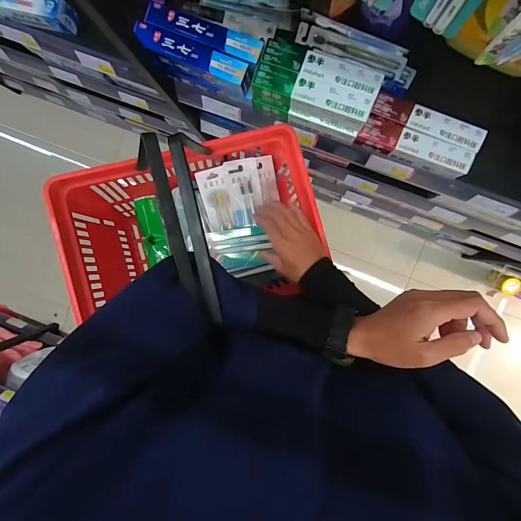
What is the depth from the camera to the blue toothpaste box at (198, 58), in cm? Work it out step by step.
Edge pixels: (133, 32), (246, 76)
True size across the line of sight ~ 23.2 cm
Size in the image = sqrt((246 - 133)**2 + (76 - 32)**2) = 121 px
Focal length ~ 290 px
Depth = focal length * true size / size in the image = 290 * 23.2 / 121 = 55.6 cm
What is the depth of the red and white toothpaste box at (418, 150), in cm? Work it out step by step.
Edge pixels: (363, 126), (473, 162)
True size across the line of sight ~ 23.4 cm
Size in the image = sqrt((473 - 363)**2 + (162 - 126)**2) = 116 px
Depth = focal length * true size / size in the image = 290 * 23.4 / 116 = 58.5 cm
